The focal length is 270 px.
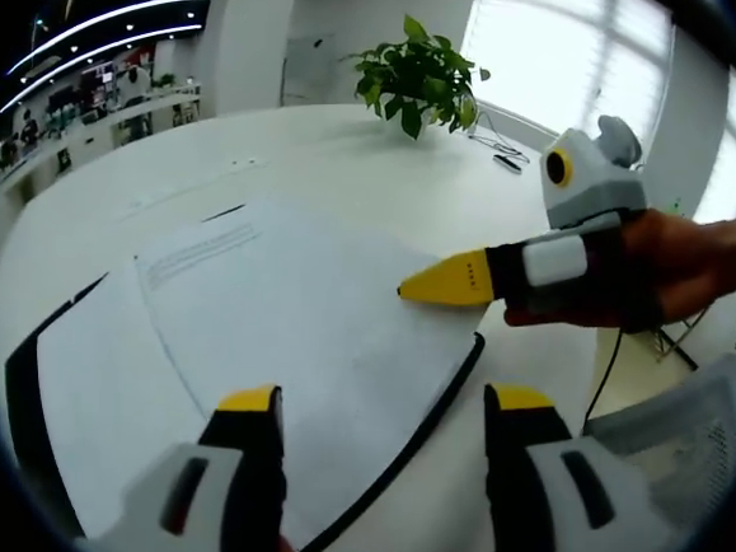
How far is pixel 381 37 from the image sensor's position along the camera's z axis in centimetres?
184.1

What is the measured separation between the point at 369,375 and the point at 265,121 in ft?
2.708

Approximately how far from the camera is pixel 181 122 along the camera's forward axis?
3.258 metres

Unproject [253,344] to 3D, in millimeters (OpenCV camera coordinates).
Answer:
(-82, 49, 175)

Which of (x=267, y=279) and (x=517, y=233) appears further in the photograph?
(x=517, y=233)

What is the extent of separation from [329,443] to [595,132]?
2.445m

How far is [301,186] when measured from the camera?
0.379m

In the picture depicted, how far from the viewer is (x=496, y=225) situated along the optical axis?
382 millimetres

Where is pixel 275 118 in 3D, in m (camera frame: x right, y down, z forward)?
(-0.314, -0.512, 0.736)

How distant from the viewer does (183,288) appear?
0.198m

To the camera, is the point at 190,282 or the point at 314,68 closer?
the point at 190,282

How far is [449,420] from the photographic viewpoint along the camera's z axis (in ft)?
0.531

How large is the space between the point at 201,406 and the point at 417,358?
15.4 centimetres

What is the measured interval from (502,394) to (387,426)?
82 mm

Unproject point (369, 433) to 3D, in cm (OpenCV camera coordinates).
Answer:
(0.0, 9.4, 14.1)

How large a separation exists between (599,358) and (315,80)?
11.187ft

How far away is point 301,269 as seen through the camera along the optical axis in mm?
239

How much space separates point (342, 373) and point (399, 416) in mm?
47

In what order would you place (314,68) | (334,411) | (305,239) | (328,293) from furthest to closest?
(314,68)
(305,239)
(328,293)
(334,411)

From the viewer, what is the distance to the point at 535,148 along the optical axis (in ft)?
5.493

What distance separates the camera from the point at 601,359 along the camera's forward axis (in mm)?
205

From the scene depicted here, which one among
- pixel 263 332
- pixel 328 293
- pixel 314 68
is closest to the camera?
pixel 263 332

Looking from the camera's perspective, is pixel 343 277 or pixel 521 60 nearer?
pixel 343 277
